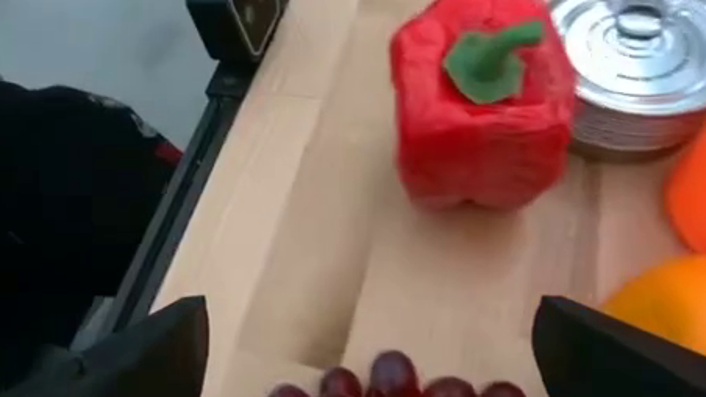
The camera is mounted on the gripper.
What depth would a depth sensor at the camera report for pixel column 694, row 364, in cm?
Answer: Approximately 7.4 centimeters
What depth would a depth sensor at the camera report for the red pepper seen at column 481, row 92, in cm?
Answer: Approximately 16.4 centimeters
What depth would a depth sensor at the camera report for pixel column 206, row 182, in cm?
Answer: Approximately 20.9 centimeters
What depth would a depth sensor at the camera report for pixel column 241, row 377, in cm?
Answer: Approximately 17.3 centimeters
